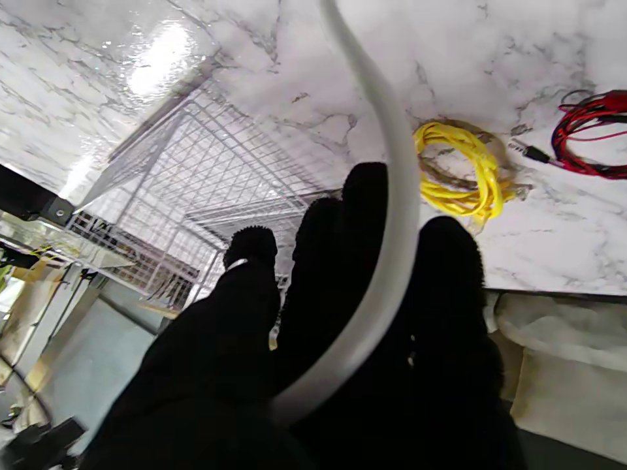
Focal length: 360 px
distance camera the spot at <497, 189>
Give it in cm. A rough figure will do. about 28 centimeters
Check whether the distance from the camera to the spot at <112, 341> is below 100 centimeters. no
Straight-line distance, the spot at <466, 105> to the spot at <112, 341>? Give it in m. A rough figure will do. about 2.15 meters
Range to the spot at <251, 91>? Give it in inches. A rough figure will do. about 12 inches
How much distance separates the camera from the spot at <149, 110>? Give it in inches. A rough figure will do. about 15 inches
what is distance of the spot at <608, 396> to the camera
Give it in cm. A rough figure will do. about 59 centimeters
